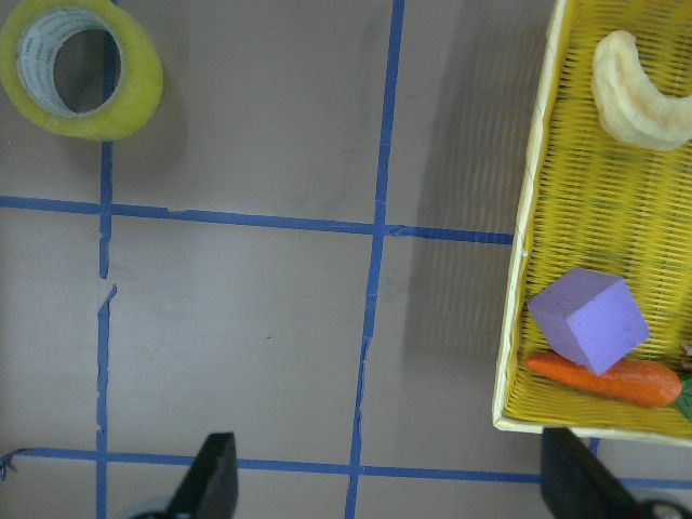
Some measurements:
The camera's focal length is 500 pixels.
How far do I shift left or right to line up with the tape? Answer in inches. 9.9 inches left
how far forward must the claw go to be level with the tape
Answer in inches. 9.7 inches
